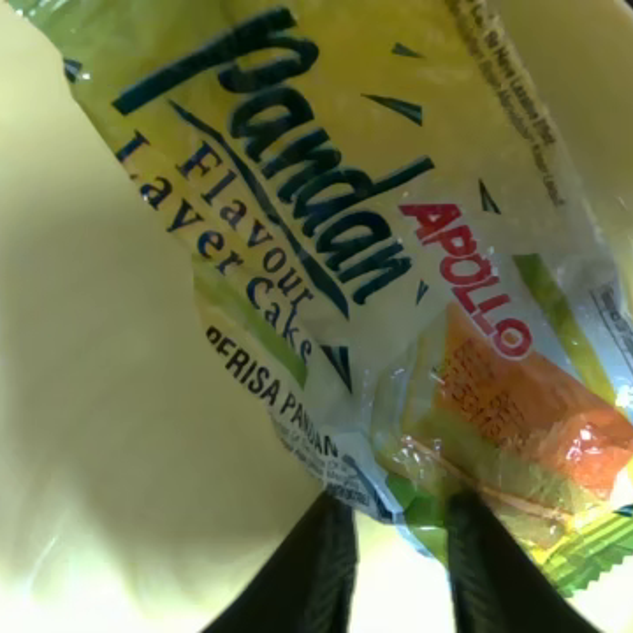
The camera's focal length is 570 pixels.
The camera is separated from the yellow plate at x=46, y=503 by 8.5 cm.
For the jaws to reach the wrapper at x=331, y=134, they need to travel 0.7 cm to the left, 6.2 cm up and 0.1 cm forward.
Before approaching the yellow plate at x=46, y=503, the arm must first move 5.1 cm to the left and 1.0 cm up.
